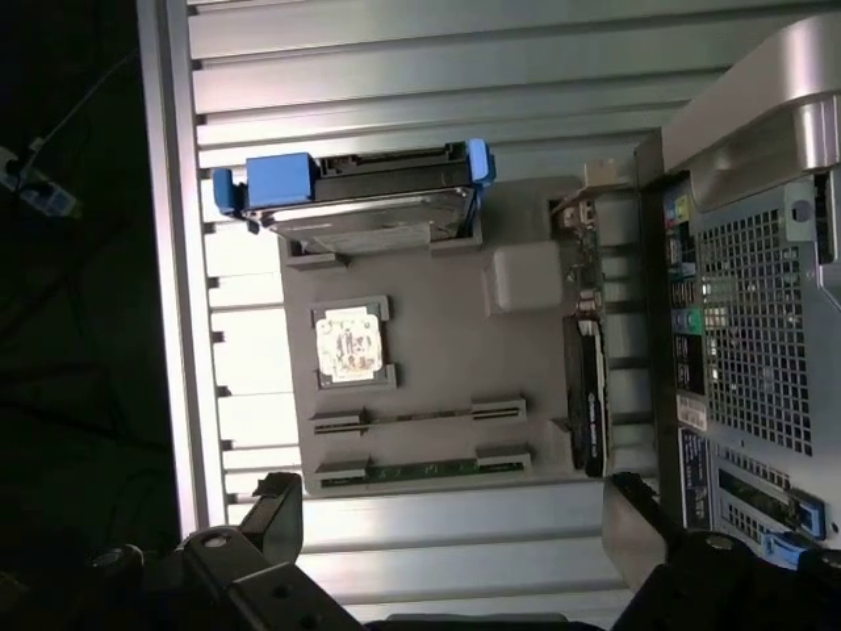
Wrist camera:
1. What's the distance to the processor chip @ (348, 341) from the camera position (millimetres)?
346 millimetres
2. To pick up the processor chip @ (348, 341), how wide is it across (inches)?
1.7 inches
